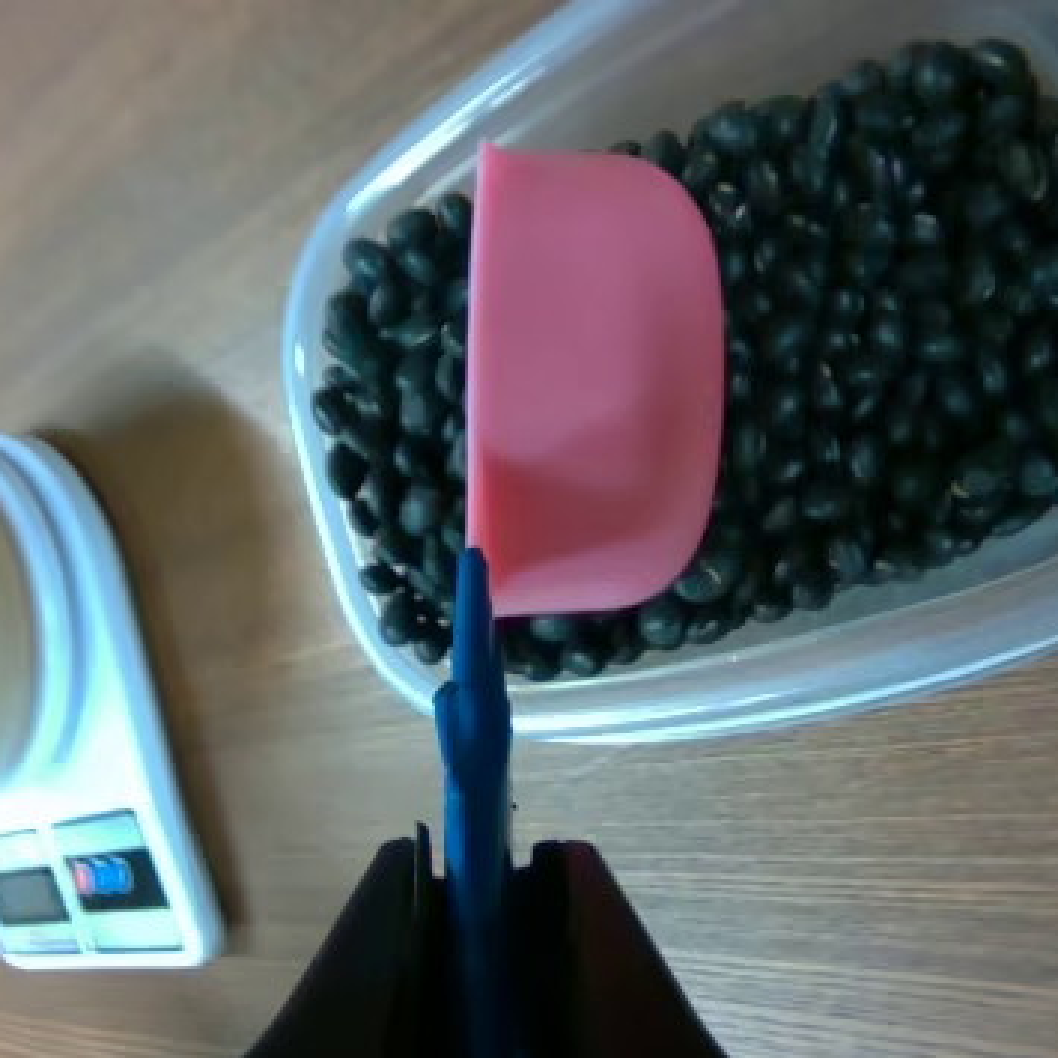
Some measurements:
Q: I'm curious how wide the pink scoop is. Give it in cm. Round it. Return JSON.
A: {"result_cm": 4}
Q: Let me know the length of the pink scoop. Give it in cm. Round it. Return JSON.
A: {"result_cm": 7}
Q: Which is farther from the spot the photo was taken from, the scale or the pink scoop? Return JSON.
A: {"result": "scale"}
